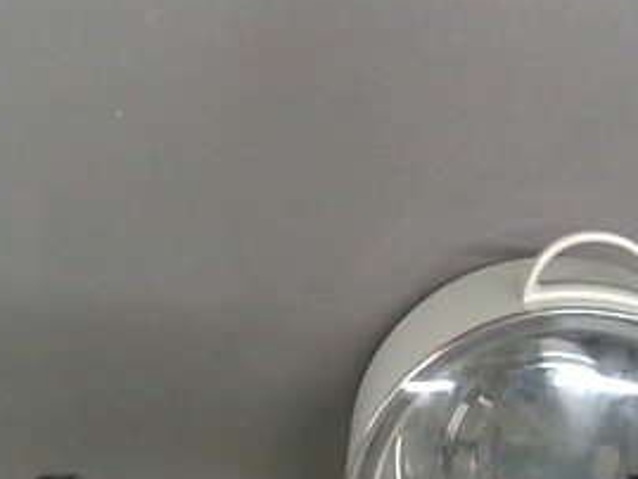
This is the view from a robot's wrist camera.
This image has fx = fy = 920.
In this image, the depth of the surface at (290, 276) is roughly 59 centimeters.
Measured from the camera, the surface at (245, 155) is 58 centimeters away.
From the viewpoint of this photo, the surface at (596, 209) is 57 centimeters away.
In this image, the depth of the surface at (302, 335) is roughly 60 centimeters.
